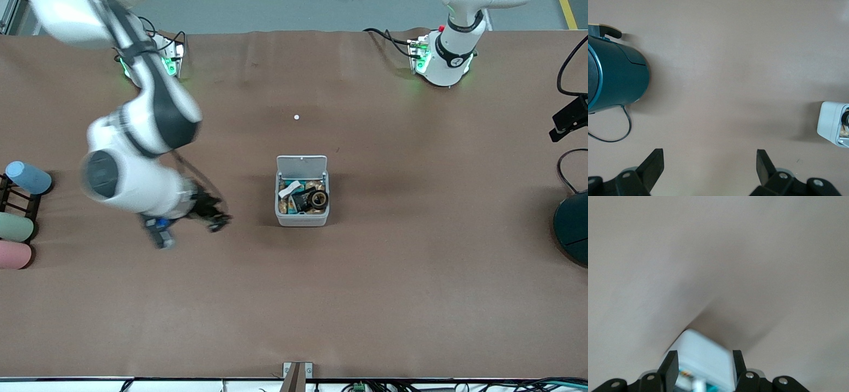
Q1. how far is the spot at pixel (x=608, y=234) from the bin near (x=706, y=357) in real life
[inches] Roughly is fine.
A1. 13 inches

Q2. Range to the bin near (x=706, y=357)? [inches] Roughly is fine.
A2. 16 inches

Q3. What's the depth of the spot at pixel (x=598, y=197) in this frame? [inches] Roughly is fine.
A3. 13 inches

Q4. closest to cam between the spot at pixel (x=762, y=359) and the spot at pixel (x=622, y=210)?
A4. The spot at pixel (x=622, y=210)

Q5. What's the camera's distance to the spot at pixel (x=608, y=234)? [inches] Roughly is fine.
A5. 14 inches

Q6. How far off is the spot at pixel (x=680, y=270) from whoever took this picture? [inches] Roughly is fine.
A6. 15 inches

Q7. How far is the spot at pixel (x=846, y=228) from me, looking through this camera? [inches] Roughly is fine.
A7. 14 inches

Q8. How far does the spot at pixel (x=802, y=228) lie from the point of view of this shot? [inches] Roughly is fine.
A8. 14 inches

